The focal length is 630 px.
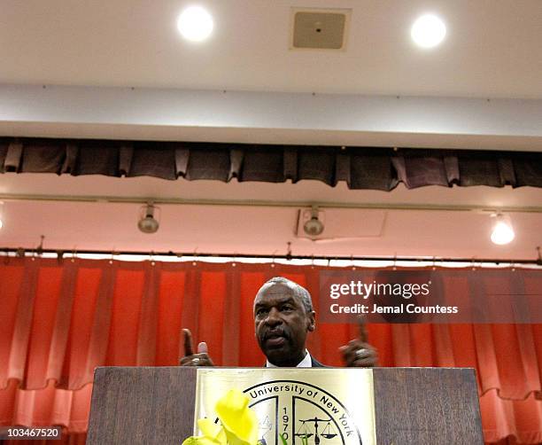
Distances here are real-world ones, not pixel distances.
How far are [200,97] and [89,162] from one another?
24.1 inches

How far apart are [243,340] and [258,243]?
0.64m

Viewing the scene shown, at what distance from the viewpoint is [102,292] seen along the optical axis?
12.8 ft

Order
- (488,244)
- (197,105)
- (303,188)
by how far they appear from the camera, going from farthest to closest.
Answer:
(488,244) > (303,188) > (197,105)

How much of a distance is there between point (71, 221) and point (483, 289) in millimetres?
2498

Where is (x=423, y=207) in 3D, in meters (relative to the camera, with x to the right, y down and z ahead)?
(0.86, -0.08, 3.53)

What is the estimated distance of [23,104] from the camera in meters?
2.87

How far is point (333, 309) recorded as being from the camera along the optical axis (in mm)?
3115

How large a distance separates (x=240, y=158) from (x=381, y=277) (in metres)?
0.88

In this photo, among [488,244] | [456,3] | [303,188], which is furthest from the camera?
[488,244]

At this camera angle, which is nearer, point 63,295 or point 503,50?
point 503,50

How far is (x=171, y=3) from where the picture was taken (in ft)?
7.99

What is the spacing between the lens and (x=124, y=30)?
8.39 ft

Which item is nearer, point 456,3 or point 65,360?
point 456,3

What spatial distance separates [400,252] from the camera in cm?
416

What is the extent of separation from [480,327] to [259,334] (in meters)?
2.56

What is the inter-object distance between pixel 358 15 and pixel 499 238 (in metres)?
1.57

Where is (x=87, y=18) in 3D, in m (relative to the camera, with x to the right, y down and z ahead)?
(-0.73, -0.81, 2.49)

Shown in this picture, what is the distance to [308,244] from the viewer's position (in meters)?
4.08

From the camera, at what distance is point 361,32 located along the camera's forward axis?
100 inches

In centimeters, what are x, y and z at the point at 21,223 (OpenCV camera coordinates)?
(-153, 1, 386)

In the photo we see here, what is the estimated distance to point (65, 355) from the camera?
148 inches

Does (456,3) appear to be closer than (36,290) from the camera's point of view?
Yes
